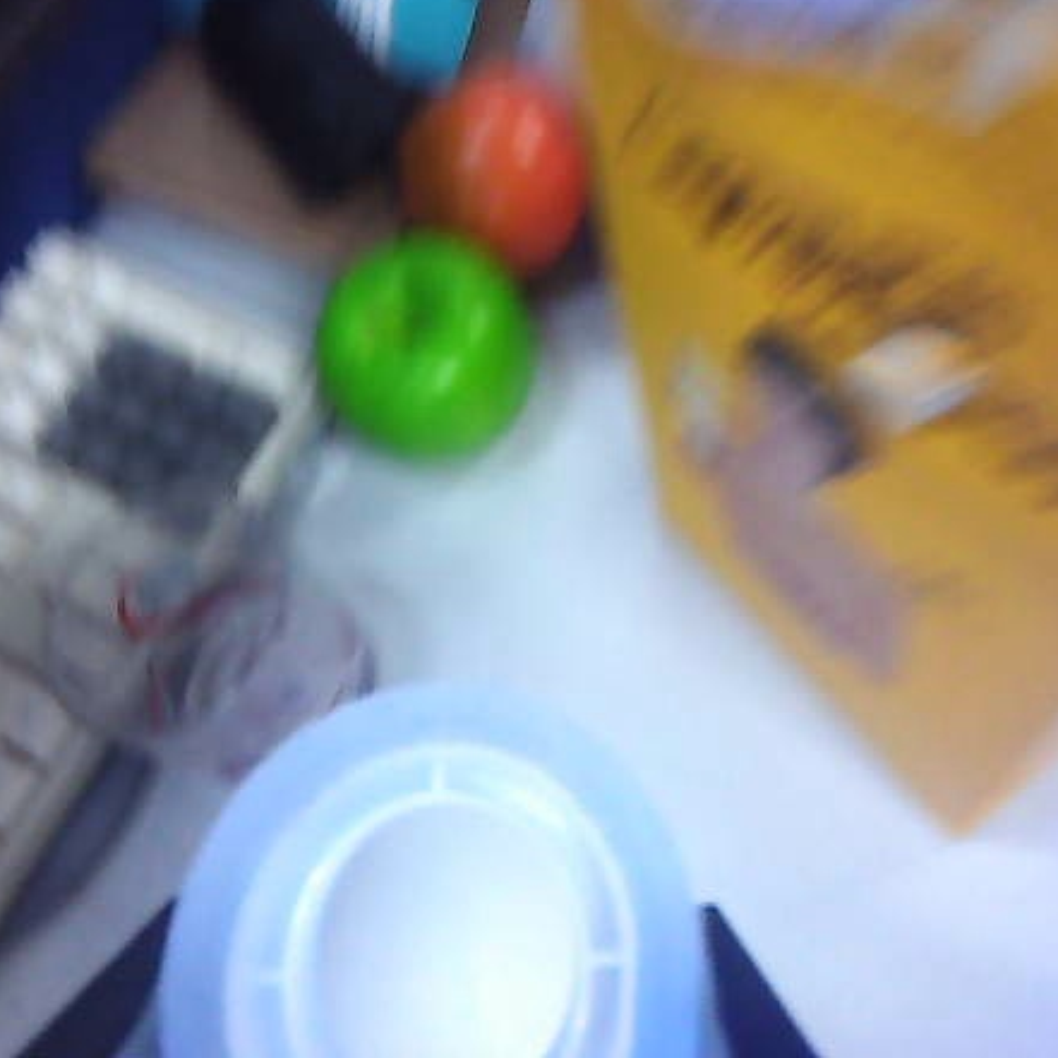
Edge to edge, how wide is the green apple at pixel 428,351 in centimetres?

8.0 centimeters

